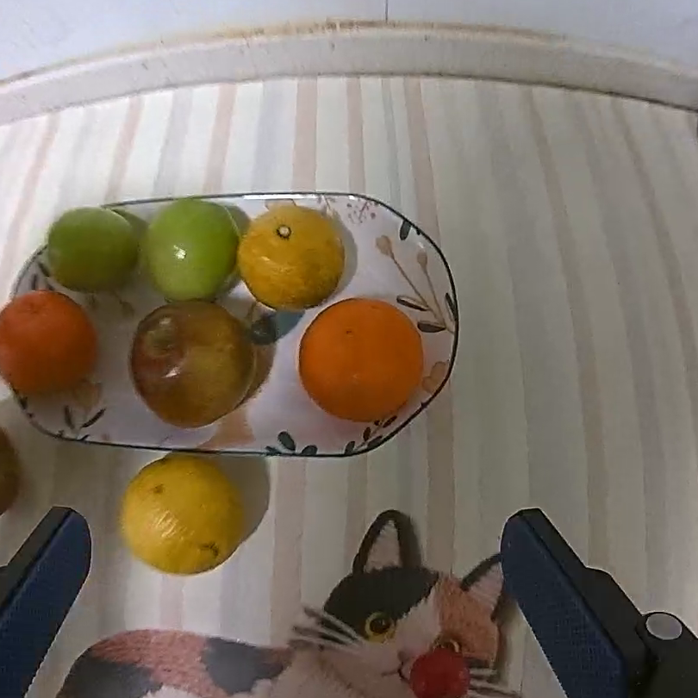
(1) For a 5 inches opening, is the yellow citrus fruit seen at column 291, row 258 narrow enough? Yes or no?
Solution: Yes.
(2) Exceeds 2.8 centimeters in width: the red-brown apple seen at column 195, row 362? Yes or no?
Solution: Yes.
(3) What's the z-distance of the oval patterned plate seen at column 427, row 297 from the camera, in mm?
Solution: Its depth is about 293 millimeters.
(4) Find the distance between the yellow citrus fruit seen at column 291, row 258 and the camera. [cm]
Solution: Maybe 26.6 centimeters.
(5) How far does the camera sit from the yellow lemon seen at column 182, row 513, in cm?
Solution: Somewhere near 23.2 centimeters.
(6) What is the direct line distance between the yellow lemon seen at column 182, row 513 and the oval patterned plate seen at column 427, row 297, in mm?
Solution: About 175 millimeters, straight-line.
